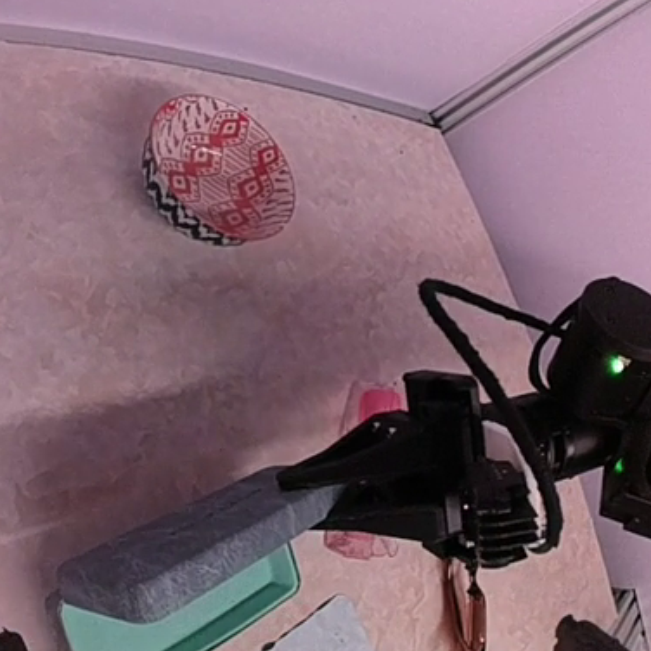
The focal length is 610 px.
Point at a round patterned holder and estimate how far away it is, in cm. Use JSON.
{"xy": [219, 179], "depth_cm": 44.5}
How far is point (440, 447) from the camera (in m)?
0.290
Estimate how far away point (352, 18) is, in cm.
55.3
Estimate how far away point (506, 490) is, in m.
0.235
